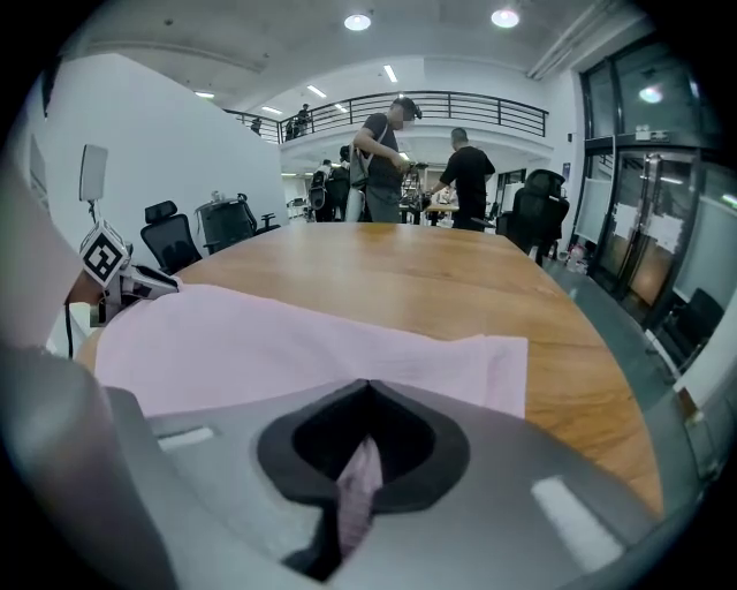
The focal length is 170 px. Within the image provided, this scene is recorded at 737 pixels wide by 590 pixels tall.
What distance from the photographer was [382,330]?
0.176m

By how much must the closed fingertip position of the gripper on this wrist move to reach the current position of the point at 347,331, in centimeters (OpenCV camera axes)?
(-1.6, -1.6, 6.8)

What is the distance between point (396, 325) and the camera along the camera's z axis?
0.185 meters

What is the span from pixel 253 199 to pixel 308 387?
373.4 centimetres

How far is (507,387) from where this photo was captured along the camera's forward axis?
0.114 meters

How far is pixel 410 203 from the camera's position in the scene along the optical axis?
1.728 metres

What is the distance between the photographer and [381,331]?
17.3 centimetres

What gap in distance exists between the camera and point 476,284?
259 mm

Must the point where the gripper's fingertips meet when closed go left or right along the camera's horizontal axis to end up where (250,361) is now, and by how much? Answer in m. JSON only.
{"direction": "left", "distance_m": 0.106}

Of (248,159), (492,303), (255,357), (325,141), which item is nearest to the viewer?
(255,357)

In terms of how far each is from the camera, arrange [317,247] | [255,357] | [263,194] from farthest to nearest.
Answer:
[263,194]
[317,247]
[255,357]

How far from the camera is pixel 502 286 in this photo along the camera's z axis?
251 mm

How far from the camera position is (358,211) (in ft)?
4.342

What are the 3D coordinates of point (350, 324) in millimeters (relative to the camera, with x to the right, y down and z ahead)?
(-21, 32, 184)

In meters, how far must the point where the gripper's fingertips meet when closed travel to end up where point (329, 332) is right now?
0.076

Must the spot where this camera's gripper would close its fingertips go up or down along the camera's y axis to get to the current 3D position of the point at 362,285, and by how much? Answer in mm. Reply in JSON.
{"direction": "up", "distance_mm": 68}

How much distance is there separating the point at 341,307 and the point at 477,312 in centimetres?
17.2

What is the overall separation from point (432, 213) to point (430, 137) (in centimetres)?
339.4

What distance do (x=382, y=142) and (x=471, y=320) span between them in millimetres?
1370

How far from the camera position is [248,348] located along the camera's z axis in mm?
152

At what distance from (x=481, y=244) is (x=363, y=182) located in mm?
1113

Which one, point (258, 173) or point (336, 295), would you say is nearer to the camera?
point (336, 295)

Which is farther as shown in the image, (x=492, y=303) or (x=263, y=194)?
(x=263, y=194)

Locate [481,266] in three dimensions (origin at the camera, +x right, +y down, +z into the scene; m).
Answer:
(0.228, -0.057, 0.316)

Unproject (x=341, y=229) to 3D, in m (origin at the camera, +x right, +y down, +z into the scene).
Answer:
(-0.107, -0.244, 0.624)

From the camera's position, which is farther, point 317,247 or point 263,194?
point 263,194

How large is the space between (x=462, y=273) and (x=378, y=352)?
0.755 feet
